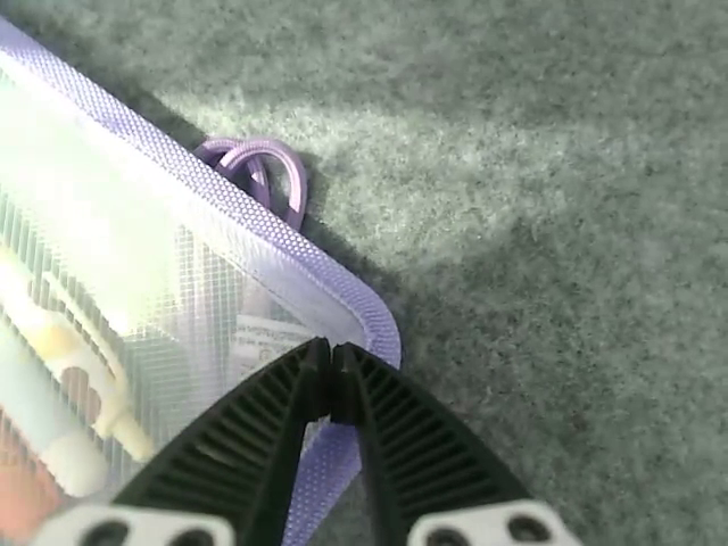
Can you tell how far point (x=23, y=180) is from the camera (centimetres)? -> 14.3 cm
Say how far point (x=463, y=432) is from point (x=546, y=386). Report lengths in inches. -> 1.9 in
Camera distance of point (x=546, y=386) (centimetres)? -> 13.5 cm
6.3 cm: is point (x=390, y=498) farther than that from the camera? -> yep
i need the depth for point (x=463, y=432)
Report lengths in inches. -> 3.8 in
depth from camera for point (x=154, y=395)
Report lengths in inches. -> 5.3 in
